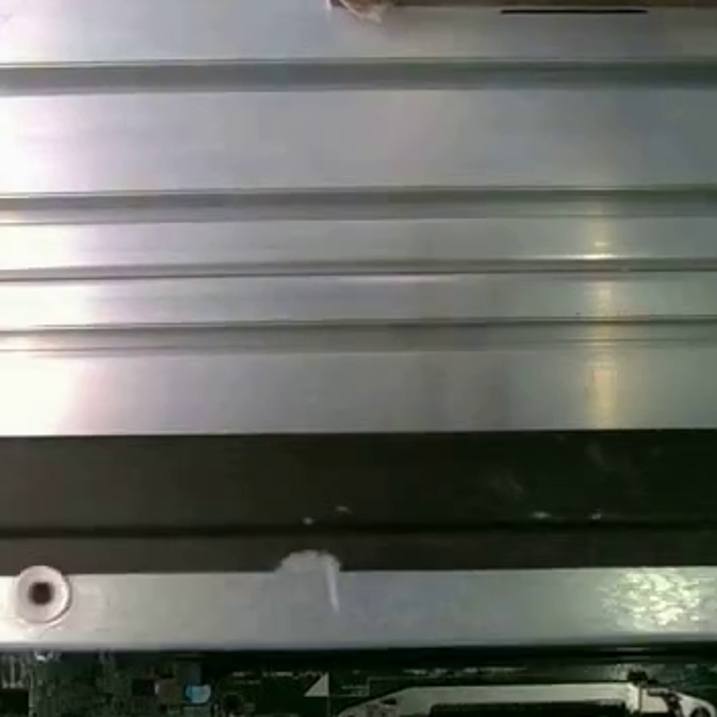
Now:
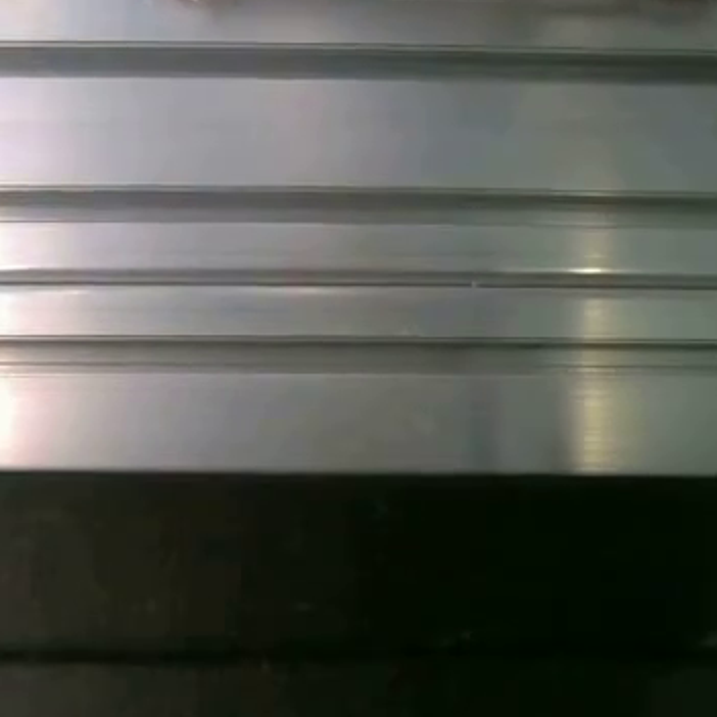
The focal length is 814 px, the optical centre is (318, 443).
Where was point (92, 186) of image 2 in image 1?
[279, 189]
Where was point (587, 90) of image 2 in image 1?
[716, 95]
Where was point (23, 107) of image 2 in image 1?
[216, 118]
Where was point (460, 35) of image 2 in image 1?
[604, 47]
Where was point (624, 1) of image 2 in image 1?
out of view
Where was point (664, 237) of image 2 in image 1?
out of view
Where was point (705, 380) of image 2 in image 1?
out of view
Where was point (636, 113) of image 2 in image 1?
out of view
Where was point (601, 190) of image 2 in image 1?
out of view
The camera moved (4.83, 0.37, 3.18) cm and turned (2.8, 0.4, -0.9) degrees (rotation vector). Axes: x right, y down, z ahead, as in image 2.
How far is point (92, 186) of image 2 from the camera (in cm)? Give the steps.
Match in image 1: (279, 189)
Lens distortion: small
Without the rotation = (279, 189) rotated by (-2.8, -0.4, 0.9) degrees = (278, 231)
Parallax in x = 278 - 92 = 186 px
Pixels from centre = 278 - 318 = -40 px
Depth = (focal length * move right - pixels from centre * move ahead) / parallax = (814 * 4.83 - (-40) * 3.18) / 186 = (3931.62 - (-127.2)) / 186 = 4058.82 / 186 = 21.8 cm
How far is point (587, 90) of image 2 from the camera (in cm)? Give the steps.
Match in image 1: (716, 95)
Lens distortion: small
Without the rotation = (716, 95) rotated by (-2.8, -0.4, 0.9) degrees = (706, 148)
Parallax in x = 706 - 587 = 119 px
Pixels from centre = 706 - 318 = 388 px
Depth = (focal length * move right - pixels from centre * move ahead) / parallax = (814 * 4.83 - 388 * 3.18) / 119 = (3931.62 - 1233.84) / 119 = 2697.78 / 119 = 22.7 cm
